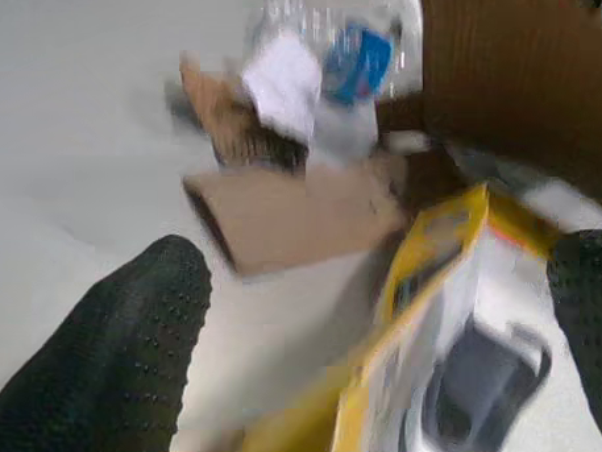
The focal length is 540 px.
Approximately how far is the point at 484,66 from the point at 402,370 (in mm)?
159

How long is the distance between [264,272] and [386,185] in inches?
3.81

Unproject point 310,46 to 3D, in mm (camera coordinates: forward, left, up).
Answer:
(316, -6, 107)

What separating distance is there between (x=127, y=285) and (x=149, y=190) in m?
0.156

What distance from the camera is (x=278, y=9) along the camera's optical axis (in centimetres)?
31.3

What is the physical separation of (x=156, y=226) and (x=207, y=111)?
2.95 inches

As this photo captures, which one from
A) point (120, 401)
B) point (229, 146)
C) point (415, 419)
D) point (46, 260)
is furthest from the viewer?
point (229, 146)

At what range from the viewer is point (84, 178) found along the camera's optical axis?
8.71 inches

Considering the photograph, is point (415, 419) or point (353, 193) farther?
point (353, 193)

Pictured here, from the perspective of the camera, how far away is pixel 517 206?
224 mm

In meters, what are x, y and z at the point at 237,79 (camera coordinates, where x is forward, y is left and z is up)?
(0.266, 0.031, 0.073)

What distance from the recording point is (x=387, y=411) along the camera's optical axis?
4.82 inches

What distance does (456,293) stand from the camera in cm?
16.2

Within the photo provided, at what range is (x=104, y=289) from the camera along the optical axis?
0.078 metres

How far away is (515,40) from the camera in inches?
8.46

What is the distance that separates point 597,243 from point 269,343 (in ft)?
0.394

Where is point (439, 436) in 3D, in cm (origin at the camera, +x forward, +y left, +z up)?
(13.9, -3.7, -5.6)

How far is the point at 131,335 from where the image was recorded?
0.070m

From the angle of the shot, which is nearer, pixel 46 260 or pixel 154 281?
pixel 154 281

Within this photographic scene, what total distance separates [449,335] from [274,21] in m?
0.224

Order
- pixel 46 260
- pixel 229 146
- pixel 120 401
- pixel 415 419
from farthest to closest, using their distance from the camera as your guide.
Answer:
pixel 229 146
pixel 46 260
pixel 415 419
pixel 120 401

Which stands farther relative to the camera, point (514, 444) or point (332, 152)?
point (332, 152)

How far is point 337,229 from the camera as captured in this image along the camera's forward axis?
236 millimetres
